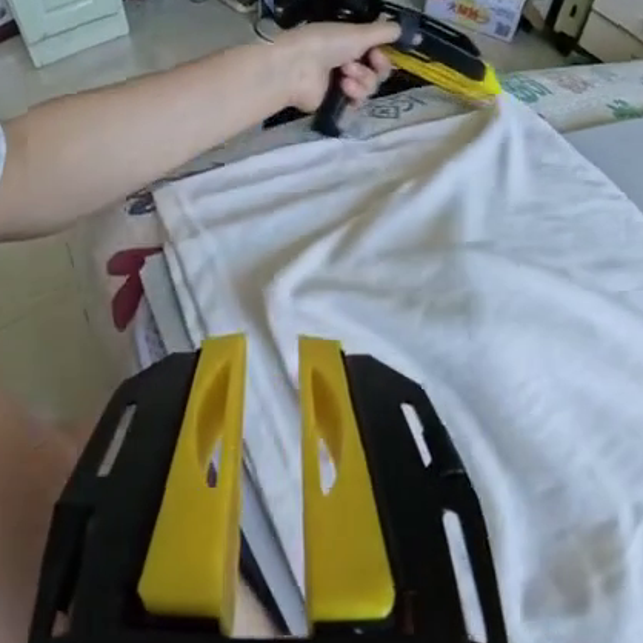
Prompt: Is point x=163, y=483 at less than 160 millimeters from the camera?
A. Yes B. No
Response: A

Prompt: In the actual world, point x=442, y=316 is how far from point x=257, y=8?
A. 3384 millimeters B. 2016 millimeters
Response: B

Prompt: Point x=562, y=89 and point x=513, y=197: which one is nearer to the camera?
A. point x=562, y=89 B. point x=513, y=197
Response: B

